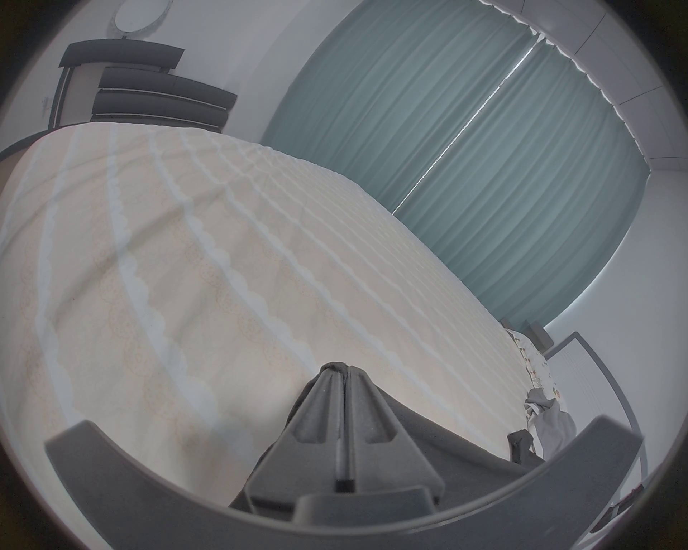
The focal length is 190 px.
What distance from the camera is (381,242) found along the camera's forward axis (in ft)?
1.571

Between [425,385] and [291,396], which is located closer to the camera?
[291,396]

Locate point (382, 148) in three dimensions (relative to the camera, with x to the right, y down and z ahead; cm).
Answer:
(31.8, -103.5, 131.6)

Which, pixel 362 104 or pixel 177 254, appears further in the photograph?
pixel 362 104

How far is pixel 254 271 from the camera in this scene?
6.74 inches

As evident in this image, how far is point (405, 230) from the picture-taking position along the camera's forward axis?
2.998 ft

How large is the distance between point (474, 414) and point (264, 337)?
0.317 meters

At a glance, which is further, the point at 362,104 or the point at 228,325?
the point at 362,104

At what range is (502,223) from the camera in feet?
3.668

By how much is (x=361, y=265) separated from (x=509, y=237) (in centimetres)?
150.8

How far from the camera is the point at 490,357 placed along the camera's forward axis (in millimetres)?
414

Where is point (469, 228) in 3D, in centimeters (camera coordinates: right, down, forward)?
(96.2, -35.6, 123.9)

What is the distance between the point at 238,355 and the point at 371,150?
167.8 cm

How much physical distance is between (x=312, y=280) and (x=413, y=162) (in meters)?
1.489

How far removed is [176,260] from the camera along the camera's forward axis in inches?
4.85

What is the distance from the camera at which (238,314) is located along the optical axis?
0.132 m

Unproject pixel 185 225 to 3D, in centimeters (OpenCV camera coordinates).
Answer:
(-16.1, -5.1, 15.0)

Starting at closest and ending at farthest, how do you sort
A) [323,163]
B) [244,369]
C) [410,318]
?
[244,369]
[410,318]
[323,163]

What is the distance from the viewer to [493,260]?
4.023ft

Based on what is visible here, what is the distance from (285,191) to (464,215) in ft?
4.525

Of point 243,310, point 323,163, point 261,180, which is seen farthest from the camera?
point 323,163

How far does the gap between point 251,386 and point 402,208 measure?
1530mm

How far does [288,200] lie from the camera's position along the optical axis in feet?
1.089
